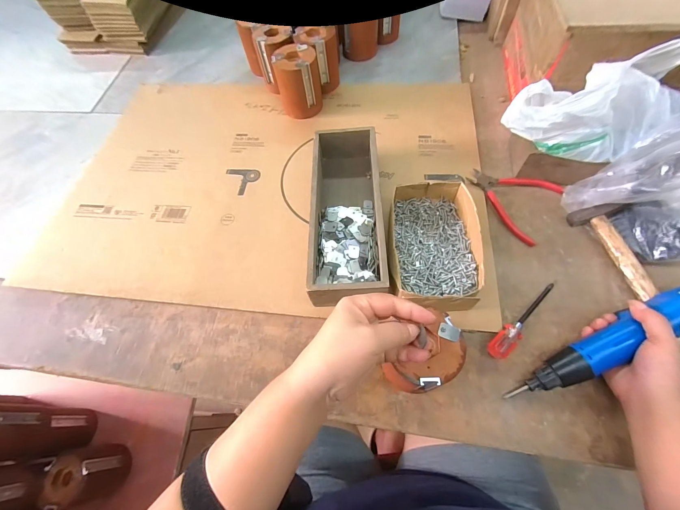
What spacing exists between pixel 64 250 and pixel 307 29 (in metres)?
0.569

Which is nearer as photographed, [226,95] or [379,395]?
[379,395]

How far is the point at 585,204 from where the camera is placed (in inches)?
17.26

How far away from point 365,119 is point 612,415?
0.567 metres

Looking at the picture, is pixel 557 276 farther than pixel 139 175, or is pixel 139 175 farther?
pixel 139 175

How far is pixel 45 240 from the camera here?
0.491m

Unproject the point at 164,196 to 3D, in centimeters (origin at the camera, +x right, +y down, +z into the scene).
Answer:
(-30.7, -10.3, 52.6)

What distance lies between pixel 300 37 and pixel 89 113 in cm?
49.4

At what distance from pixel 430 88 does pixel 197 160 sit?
483 mm

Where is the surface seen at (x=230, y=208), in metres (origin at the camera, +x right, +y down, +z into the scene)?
(-0.184, -0.078, 0.505)

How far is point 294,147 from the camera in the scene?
0.566 metres

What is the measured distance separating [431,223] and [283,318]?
0.259 metres

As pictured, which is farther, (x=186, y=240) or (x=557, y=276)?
(x=186, y=240)

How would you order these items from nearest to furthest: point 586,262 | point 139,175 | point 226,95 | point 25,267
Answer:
point 586,262
point 25,267
point 139,175
point 226,95

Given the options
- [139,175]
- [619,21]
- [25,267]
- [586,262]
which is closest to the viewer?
[619,21]

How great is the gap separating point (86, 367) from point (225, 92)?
1.866 ft

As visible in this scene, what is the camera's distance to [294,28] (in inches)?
22.43

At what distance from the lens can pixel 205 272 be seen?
449 millimetres

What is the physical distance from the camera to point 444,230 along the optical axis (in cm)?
43.8

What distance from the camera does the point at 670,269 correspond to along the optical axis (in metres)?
0.421

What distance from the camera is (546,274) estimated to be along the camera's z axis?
421mm

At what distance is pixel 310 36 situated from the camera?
556 mm

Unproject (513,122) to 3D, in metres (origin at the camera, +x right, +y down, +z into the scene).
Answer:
(0.237, -0.181, 0.409)
